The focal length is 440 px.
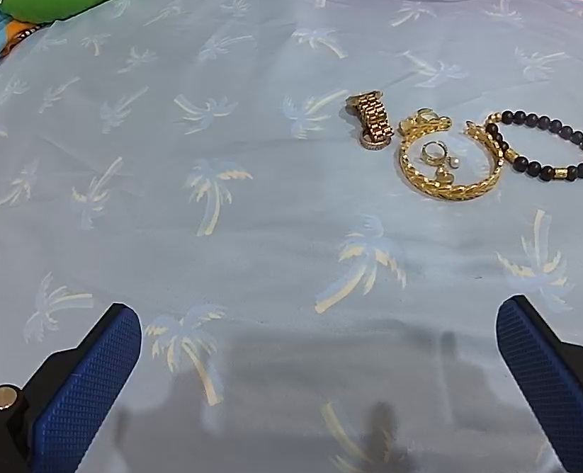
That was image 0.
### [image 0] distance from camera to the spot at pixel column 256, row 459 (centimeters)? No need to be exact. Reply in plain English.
The spot at pixel column 256, row 459 appears at a camera distance of 16 centimetres.

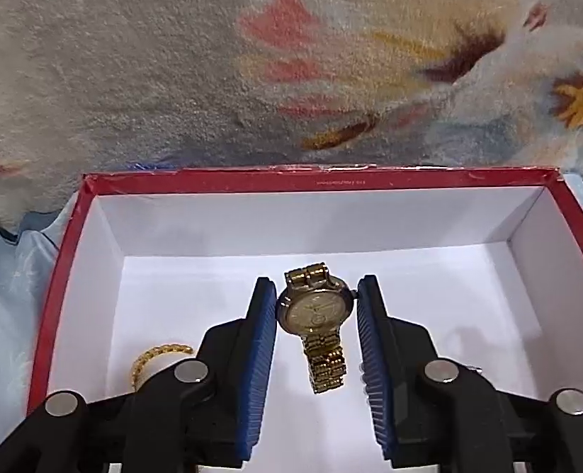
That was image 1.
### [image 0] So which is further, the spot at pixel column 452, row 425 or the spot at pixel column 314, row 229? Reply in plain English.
Comparing the spot at pixel column 314, row 229 and the spot at pixel column 452, row 425, the more distant object is the spot at pixel column 314, row 229.

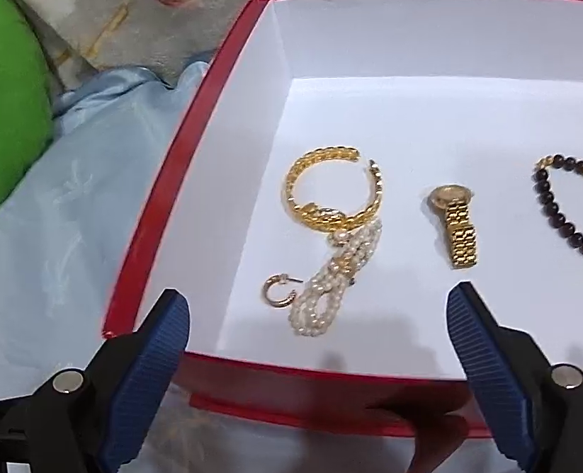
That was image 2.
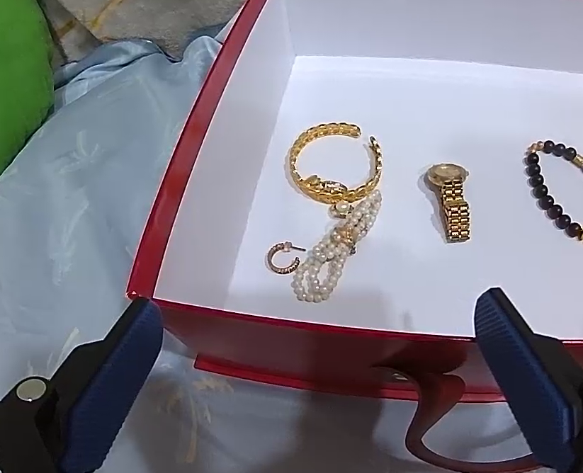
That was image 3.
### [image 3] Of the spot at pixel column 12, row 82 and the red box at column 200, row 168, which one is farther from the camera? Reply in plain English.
Between the red box at column 200, row 168 and the spot at pixel column 12, row 82, the object deeper in the scene is the spot at pixel column 12, row 82.

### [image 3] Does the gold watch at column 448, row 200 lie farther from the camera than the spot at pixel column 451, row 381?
Yes

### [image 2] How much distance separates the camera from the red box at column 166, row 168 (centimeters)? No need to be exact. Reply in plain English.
The photo places the red box at column 166, row 168 at a depth of 17 centimetres.

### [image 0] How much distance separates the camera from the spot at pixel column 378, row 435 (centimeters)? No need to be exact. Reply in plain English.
The camera's distance to the spot at pixel column 378, row 435 comes out to 16 centimetres.

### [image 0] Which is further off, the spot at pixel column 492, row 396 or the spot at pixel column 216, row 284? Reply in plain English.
Comparing the spot at pixel column 216, row 284 and the spot at pixel column 492, row 396, the more distant object is the spot at pixel column 216, row 284.

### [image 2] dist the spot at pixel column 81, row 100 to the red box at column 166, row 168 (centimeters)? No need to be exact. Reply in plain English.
The spot at pixel column 81, row 100 and the red box at column 166, row 168 are 30 centimetres apart.

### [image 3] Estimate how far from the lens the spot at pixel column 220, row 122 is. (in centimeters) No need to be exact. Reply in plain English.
The z-distance from the camera to the spot at pixel column 220, row 122 is 21 centimetres.

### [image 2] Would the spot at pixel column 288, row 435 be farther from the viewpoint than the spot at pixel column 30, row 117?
No

